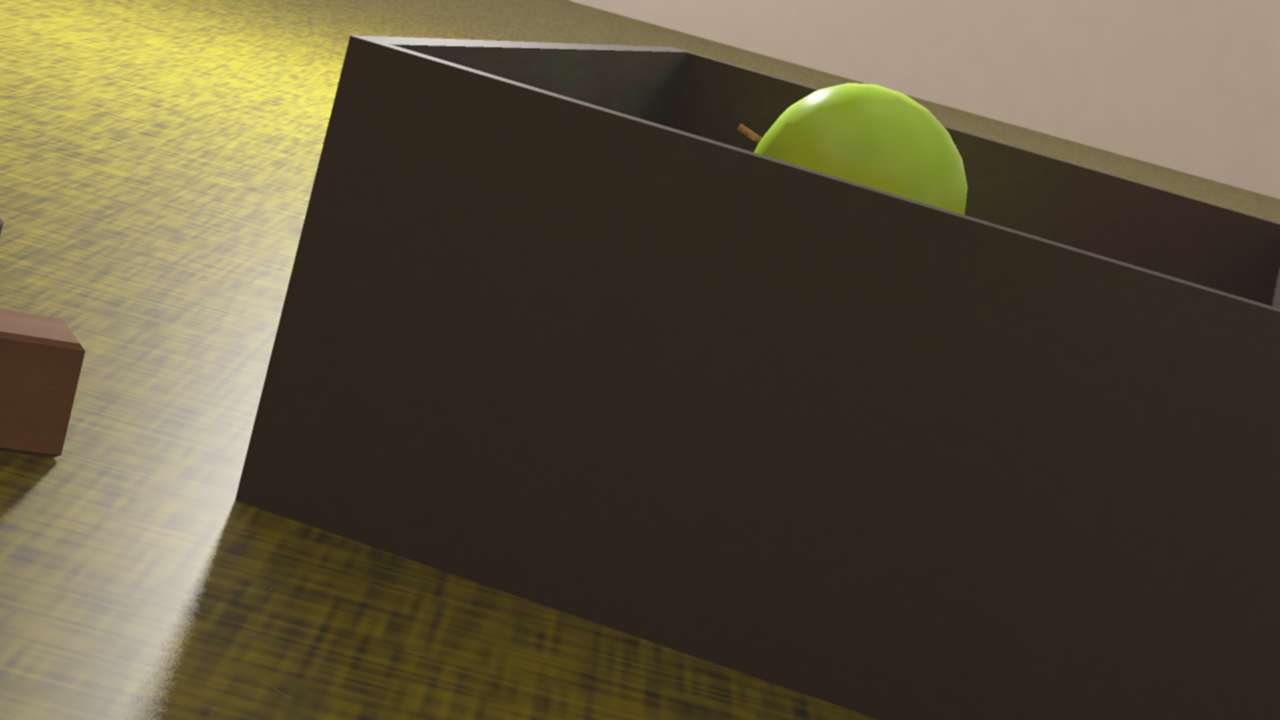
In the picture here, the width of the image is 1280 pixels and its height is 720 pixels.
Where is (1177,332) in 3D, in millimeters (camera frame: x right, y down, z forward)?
(121, -6, 500)

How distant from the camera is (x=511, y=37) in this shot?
2.56 m

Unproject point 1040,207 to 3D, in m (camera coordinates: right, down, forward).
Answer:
(0.157, -0.060, 0.870)

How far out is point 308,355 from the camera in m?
0.55

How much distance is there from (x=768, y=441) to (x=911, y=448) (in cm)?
3.4

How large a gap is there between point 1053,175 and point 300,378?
0.41 meters

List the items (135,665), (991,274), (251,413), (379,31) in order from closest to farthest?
(135,665)
(991,274)
(251,413)
(379,31)

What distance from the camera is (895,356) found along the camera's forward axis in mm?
515

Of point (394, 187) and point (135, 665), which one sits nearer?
point (135, 665)

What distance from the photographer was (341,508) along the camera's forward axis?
55.0 cm

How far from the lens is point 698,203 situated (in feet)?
1.71

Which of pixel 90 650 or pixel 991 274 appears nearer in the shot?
pixel 90 650

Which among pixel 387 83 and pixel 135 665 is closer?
pixel 135 665

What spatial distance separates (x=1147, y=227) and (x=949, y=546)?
0.38m

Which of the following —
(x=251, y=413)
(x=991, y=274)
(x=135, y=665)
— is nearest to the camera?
(x=135, y=665)

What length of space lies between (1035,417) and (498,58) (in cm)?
20.7

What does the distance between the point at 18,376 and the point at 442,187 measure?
4.46 inches

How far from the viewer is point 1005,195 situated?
872 millimetres

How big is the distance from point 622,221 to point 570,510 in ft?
0.23

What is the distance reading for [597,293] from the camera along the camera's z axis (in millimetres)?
528

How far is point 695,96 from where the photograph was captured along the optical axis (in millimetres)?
894

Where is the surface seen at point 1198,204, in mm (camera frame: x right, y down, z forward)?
(216, -60, 856)

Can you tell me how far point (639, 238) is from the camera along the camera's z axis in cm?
52.4
